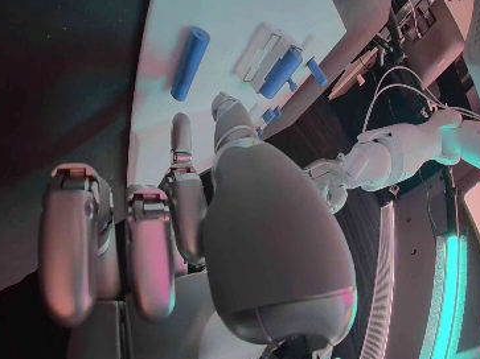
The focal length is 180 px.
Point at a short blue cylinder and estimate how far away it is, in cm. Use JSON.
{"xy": [197, 41], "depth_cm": 10.6}
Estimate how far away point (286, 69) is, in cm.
18.7
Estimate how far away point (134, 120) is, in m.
0.146
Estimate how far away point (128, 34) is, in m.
0.090
